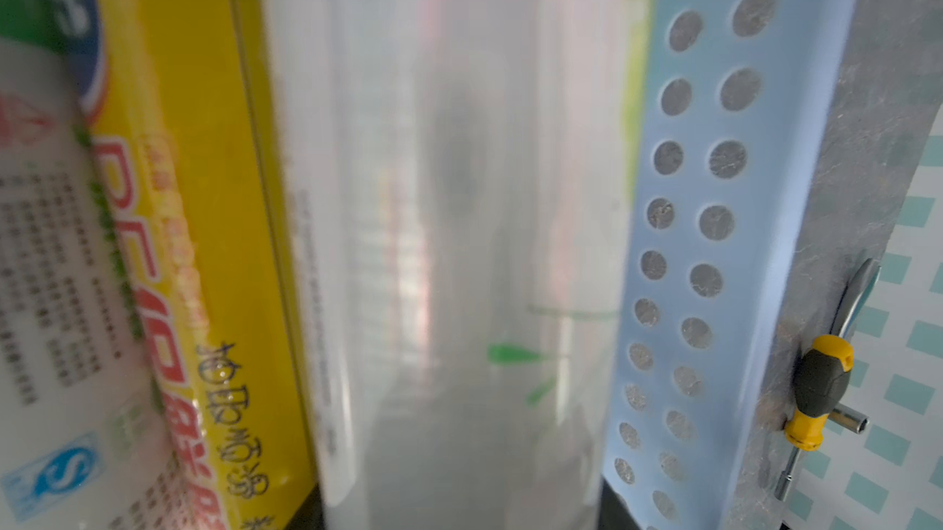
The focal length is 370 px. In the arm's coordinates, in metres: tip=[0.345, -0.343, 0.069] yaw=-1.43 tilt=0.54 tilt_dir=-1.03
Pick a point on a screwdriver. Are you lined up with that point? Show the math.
Screwdriver: pixel (820, 377)
Where the gripper would land: (430, 436)
Offset right in the picture ≈ 0.362 m
Offset up in the picture ≈ -0.094 m, after correcting for the viewing angle (in raw pixels, the point is above the landing spot)
Picture right, in the arm's axes = (cos(yaw), sin(yaw)) = (cos(-1.43), sin(-1.43)) = (0.140, -0.990)
Picture up, in the arm's axes = (-sin(yaw), cos(yaw)) = (0.990, 0.140)
Move = offset right * picture right + offset up * picture up = 0.362 * (0.140, -0.990) + (-0.094) * (0.990, 0.140) = (-0.042, -0.372) m
Target = tip + move = (0.345, -0.343) + (-0.042, -0.372) = (0.303, -0.715) m
Length of the move = sqrt((-0.042)^2 + (-0.372)^2) = 0.374 m
Lined up (within 0.02 m)? 0.374 >= 0.02, so no
